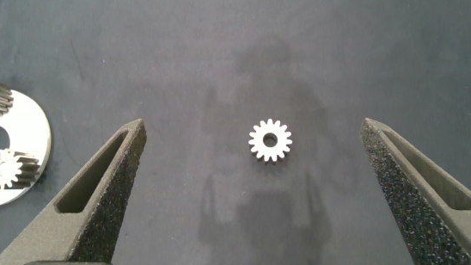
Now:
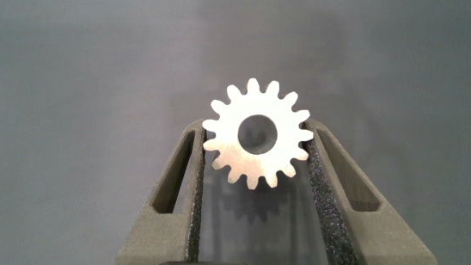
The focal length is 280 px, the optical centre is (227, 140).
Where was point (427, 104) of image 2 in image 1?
[361, 122]
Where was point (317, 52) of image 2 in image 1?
[300, 96]
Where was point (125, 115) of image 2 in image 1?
[197, 128]
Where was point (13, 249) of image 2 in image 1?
[131, 202]
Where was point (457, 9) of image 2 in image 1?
[373, 73]
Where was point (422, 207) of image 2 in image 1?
[362, 178]
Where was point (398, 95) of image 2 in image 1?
[345, 117]
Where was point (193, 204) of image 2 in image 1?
on the gripper
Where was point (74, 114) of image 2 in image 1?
[169, 127]
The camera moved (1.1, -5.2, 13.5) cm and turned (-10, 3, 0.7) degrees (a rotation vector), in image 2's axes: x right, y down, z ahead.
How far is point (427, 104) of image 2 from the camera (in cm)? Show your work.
Same point in image 1: (361, 122)
Lens distortion: small
With the camera's turn undone = (361, 122) rotated by (10, -3, -0.7) degrees = (346, 71)
Disparity in x = 346 - 427 = -81 px
Pixels from centre = 346 - 227 = 119 px
Depth = (focal length · move right - pixels from centre · move ahead) / disparity = (280 · 1.1 - 119 · 13.5) / (-81) = (308 - 1606.5) / (-81) = -1298.5 / (-81) = 16.0 cm
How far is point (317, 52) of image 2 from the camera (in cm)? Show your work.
Same point in image 1: (300, 96)
Lens distortion: small
With the camera's turn undone = (300, 96) rotated by (10, -3, -0.7) degrees = (287, 44)
Disparity in x = 287 - 317 = -30 px
Pixels from centre = 287 - 227 = 60 px
Depth = (focal length · move right - pixels from centre · move ahead) / disparity = (280 · 1.1 - 60 · 13.5) / (-30) = (308 - 810) / (-30) = -502 / (-30) = 16.7 cm
